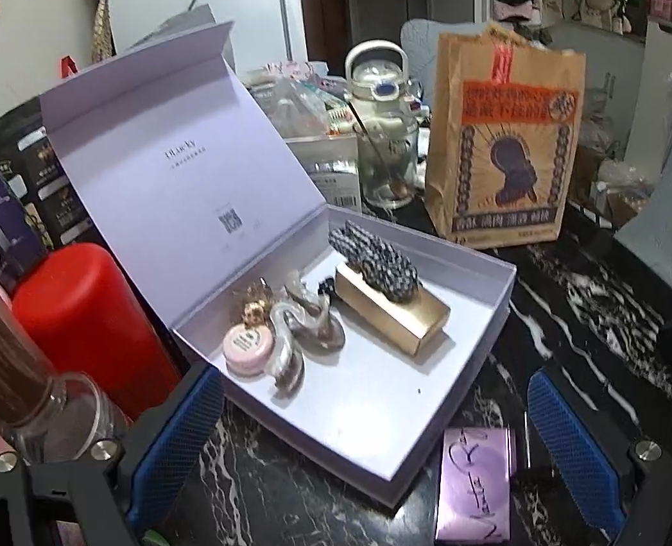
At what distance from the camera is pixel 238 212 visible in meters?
0.376

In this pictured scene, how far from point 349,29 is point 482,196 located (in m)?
3.811

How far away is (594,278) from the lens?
376 mm

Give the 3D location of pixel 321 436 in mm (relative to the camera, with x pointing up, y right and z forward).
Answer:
(-128, -13, 292)

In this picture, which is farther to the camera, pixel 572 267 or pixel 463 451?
pixel 572 267

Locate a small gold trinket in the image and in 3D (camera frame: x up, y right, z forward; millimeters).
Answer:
[254, 313], at (-37, -75, 354)

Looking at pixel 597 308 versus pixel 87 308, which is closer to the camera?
pixel 87 308

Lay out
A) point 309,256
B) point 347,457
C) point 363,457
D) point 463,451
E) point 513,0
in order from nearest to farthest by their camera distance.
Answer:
1. point 347,457
2. point 463,451
3. point 363,457
4. point 309,256
5. point 513,0

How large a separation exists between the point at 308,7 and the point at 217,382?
13.100ft

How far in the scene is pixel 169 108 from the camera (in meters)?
0.353

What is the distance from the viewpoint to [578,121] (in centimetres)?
33.9

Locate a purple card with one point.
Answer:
(474, 489)

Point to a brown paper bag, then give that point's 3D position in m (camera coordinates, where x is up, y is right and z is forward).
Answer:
(509, 155), at (0.120, 0.177, 0.364)

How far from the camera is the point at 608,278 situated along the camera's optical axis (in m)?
0.374

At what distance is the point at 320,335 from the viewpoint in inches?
13.66

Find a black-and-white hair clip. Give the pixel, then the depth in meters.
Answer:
(375, 258), 0.327 meters

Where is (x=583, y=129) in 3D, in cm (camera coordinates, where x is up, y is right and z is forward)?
(71.6, 122.9, 160.0)

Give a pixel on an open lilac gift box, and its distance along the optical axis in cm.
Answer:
[364, 415], 30.2 cm

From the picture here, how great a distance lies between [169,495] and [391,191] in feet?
1.603

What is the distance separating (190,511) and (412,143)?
1.698 ft

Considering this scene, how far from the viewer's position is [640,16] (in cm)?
149.5

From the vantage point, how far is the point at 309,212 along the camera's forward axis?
16.72 inches

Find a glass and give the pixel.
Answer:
[384, 168]
